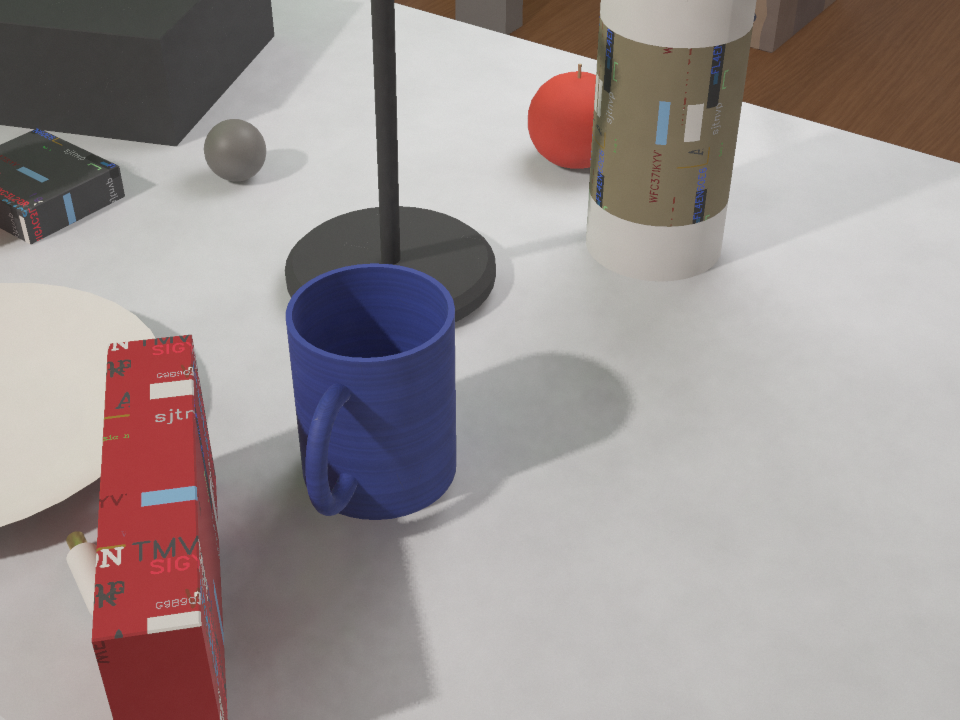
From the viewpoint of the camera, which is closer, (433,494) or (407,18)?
(433,494)

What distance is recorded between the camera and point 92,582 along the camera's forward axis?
580 mm

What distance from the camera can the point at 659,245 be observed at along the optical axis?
78.3 centimetres

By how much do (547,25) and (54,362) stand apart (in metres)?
2.656

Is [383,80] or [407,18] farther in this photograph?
[407,18]

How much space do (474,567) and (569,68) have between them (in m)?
0.554

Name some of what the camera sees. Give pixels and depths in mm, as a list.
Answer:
- mug [375, 396]: 585 mm

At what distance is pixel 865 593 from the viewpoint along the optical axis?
596 mm

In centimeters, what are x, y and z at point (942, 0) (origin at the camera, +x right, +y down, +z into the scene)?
(121.0, -94.0, 334.5)

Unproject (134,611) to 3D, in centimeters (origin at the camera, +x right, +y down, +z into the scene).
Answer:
(-12.6, 9.2, 46.6)

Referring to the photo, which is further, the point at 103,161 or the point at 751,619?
the point at 103,161

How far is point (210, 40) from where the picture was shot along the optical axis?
0.964 m

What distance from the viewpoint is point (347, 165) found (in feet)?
2.999

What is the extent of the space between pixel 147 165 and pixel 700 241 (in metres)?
0.399

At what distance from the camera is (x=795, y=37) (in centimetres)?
315.7

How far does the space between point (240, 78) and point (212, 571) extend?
0.576 metres

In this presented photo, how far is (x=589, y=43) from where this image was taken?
3125 millimetres

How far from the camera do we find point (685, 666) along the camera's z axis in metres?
0.562
